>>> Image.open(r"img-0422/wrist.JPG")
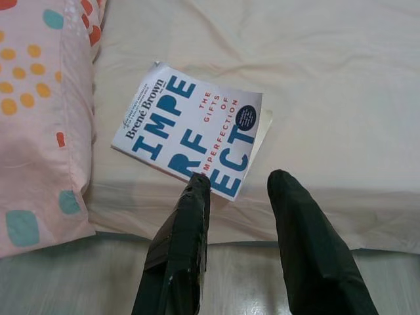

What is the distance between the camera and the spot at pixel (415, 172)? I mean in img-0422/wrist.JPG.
37.6 centimeters
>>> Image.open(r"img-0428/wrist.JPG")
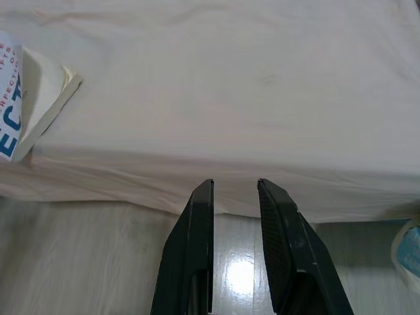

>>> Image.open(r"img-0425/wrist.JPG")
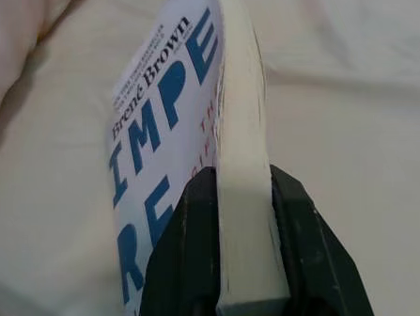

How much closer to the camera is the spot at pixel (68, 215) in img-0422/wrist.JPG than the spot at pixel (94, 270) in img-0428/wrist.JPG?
37.4 centimeters
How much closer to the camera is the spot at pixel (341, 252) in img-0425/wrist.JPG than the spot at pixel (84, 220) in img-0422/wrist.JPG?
26.0 centimeters
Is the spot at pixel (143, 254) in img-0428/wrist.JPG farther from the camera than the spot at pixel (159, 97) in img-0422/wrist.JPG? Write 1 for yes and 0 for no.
1
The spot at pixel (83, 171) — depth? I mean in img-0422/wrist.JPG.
31.2 centimeters
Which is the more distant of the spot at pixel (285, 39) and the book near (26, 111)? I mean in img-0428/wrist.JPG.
the spot at pixel (285, 39)
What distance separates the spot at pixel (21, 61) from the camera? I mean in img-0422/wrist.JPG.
30.2 centimeters
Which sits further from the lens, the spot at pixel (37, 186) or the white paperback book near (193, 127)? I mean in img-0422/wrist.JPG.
the white paperback book near (193, 127)
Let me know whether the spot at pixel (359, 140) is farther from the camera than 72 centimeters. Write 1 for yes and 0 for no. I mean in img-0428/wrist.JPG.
0
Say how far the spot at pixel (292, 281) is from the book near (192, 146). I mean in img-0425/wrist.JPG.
8.6 centimeters
